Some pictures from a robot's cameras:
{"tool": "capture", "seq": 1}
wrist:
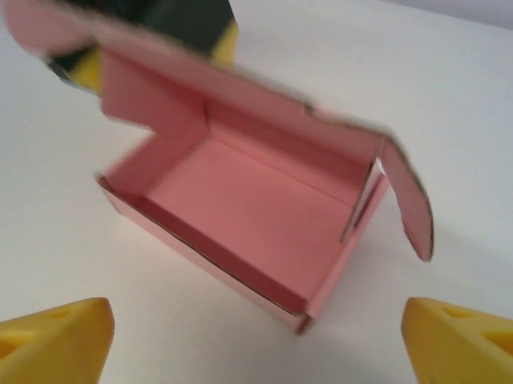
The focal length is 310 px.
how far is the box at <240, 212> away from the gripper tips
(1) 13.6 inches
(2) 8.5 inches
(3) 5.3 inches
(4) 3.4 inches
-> 3
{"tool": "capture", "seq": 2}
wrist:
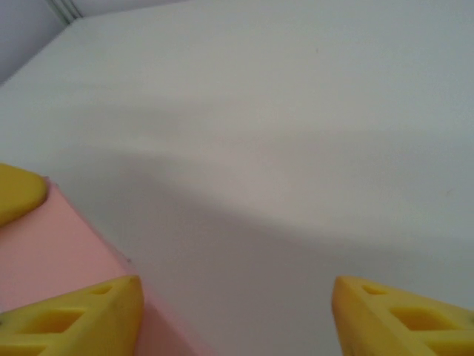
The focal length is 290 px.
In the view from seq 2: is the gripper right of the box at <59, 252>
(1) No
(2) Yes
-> 2
